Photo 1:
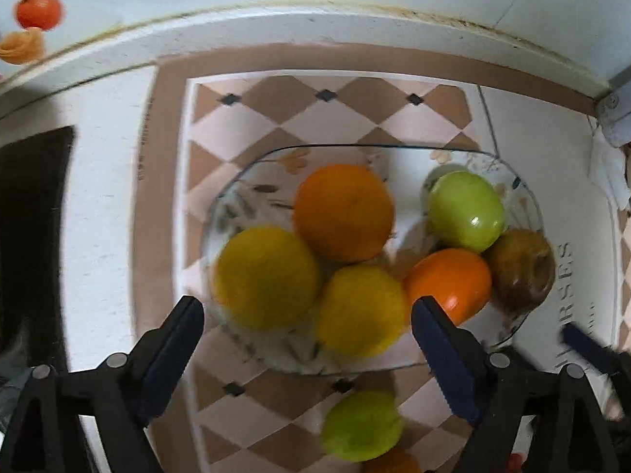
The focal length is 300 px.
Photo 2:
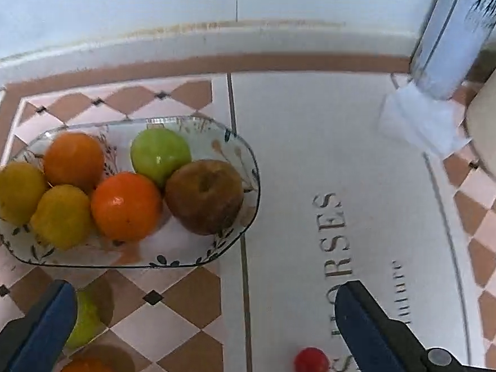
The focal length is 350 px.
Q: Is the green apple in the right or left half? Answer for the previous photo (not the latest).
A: right
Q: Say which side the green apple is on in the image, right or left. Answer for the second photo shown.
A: left
